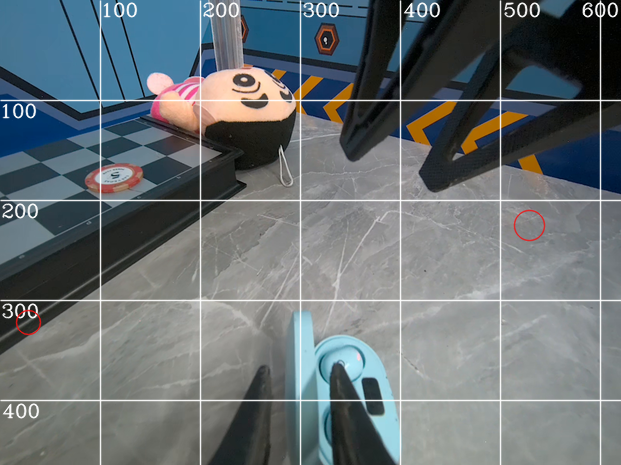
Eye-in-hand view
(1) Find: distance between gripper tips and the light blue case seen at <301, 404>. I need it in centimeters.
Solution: About 2.3 centimeters
